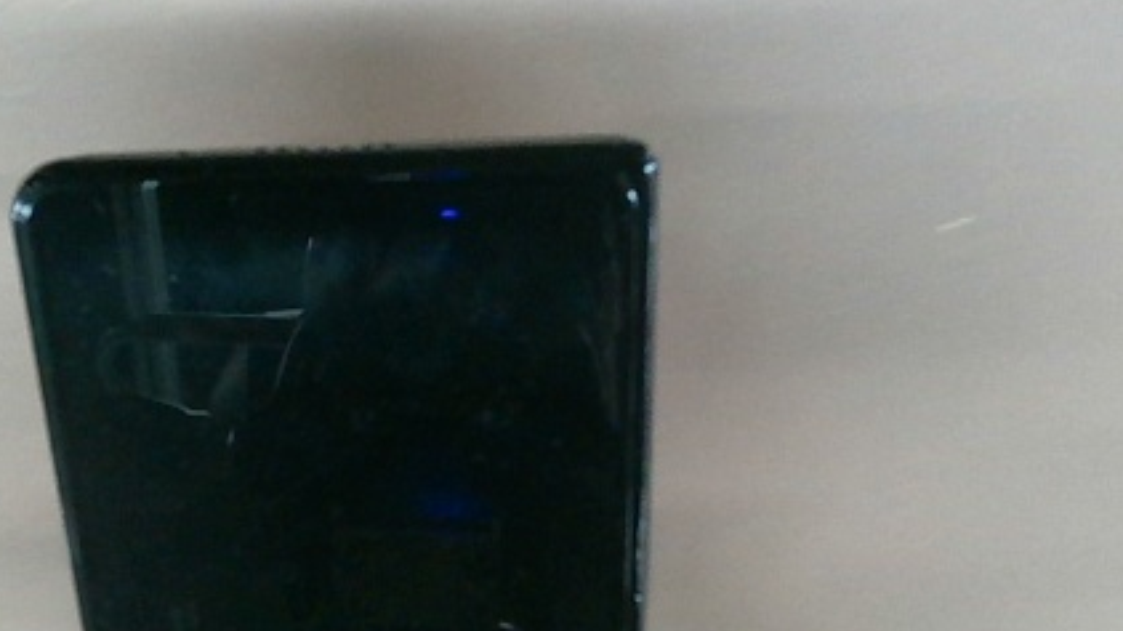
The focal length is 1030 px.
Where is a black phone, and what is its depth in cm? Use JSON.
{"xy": [347, 379], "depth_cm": 11.7}
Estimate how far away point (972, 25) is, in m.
0.175
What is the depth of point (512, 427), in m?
0.118
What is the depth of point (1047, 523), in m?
0.212
